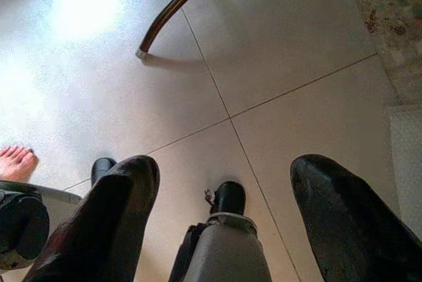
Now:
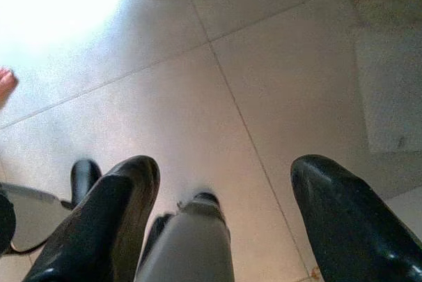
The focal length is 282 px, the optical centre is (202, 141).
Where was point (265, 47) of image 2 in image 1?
[289, 124]
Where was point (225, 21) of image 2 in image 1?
[247, 95]
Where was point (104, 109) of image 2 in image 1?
hidden
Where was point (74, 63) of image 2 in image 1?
[91, 139]
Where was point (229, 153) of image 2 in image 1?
hidden
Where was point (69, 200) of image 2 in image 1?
out of view
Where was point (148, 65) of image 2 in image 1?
[166, 144]
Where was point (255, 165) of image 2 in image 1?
[277, 249]
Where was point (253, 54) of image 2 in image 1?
[276, 131]
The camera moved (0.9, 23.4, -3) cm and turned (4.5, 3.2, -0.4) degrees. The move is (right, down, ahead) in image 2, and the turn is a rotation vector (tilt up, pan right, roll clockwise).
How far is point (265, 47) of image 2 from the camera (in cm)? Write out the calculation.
In image 1: (289, 124)
Lens distortion: small
Corrected for the turn = (289, 124) rotated by (-4.5, -3.2, 0.4) degrees = (272, 147)
Disparity in y = 147 − 47 = 100 px
Pixels from centre = 147 − 141 = 6 px
Depth = (focal length × move down − pixels from centre × move ahead) / disparity = (282 × 23.4 − 6 × (-3)) / 100 = (6598.8 − (-18)) / 100 = 6616.8 / 100 = 66.2 cm
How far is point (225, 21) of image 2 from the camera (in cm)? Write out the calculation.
In image 1: (247, 95)
Lens distortion: small
Corrected for the turn = (247, 95) rotated by (-4.5, -3.2, 0.4) degrees = (231, 118)
Disparity in y = 118 − 21 = 97 px
Pixels from centre = 118 − 141 = -23 px
Depth = (focal length × move down − pixels from centre × move ahead) / disparity = (282 × 23.4 − (-23) × (-3)) / 97 = (6598.8 − 69) / 97 = 6529.8 / 97 = 67.3 cm
